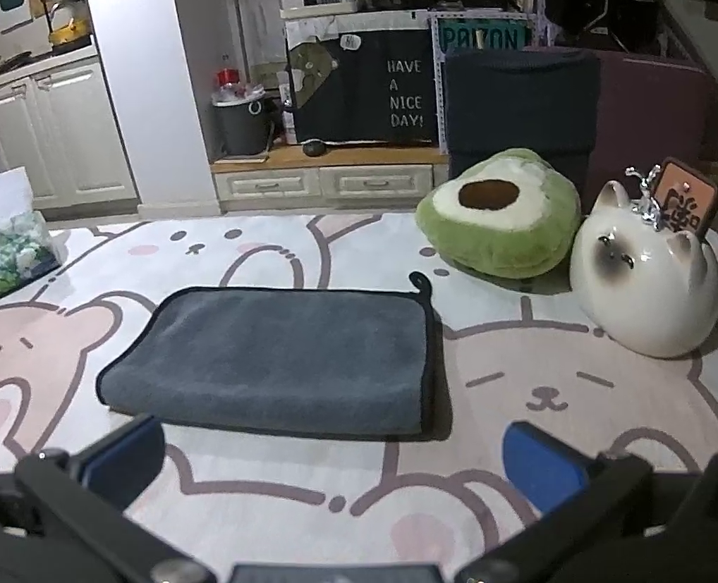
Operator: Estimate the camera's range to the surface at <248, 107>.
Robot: 2.19 m
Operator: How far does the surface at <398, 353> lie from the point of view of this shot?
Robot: 0.46 m
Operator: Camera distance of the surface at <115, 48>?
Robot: 1.98 m
